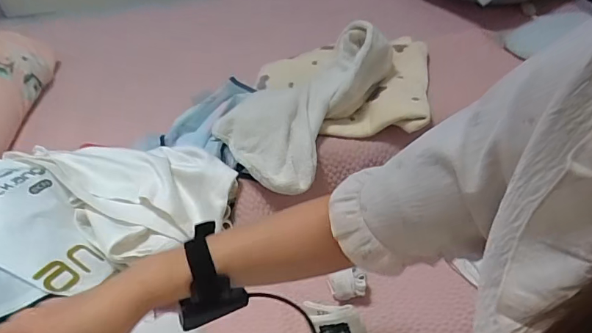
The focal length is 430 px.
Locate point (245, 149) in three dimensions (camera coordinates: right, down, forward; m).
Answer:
(-0.076, -0.025, 0.651)

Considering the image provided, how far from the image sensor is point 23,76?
2.950 ft

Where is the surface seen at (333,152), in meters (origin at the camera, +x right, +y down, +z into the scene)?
(0.058, -0.021, 0.676)

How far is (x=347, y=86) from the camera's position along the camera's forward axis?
26.70 inches

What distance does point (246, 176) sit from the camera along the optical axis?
2.176 ft

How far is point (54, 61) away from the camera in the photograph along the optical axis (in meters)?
1.017

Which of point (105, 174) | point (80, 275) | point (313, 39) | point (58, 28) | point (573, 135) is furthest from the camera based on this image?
point (313, 39)

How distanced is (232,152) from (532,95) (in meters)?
0.464

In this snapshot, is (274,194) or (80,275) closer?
(80,275)

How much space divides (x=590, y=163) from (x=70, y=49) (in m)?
1.099

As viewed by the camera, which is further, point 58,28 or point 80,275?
point 58,28

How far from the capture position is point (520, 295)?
0.265 metres

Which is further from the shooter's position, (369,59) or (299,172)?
(369,59)

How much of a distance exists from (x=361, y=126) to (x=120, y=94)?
0.837 meters

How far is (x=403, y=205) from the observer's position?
0.348 meters

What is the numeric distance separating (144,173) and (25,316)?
0.317m

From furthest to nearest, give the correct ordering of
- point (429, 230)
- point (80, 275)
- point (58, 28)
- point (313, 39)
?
point (313, 39) > point (58, 28) > point (80, 275) > point (429, 230)

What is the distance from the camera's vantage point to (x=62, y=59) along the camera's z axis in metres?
1.032

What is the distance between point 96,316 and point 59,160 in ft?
1.299

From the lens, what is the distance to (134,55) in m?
1.119

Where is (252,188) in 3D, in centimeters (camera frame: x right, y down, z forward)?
(-6.7, 3.4, 65.8)

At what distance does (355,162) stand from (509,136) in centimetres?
40.5

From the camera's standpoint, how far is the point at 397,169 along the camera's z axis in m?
0.358
